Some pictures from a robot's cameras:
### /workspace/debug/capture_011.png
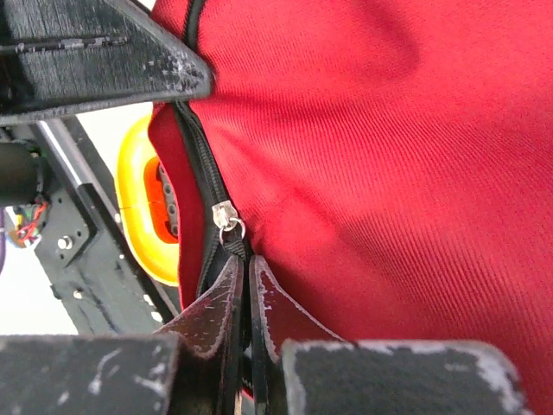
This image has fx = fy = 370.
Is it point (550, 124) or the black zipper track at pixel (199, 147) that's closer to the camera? point (550, 124)
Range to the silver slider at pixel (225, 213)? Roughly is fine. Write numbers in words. six inches
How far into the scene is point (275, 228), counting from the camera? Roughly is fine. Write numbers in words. six inches
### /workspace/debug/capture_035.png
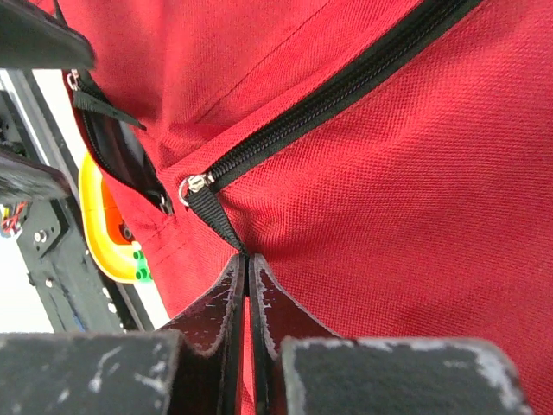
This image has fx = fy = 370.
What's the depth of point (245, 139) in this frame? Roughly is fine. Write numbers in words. five inches
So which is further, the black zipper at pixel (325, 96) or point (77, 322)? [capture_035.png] point (77, 322)
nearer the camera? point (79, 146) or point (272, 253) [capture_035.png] point (272, 253)
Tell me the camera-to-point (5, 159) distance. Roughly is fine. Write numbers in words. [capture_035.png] four inches
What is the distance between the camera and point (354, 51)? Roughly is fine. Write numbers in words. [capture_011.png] six inches
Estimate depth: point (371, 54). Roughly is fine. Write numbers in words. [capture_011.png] six inches
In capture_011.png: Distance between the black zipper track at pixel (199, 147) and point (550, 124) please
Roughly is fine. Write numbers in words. five inches
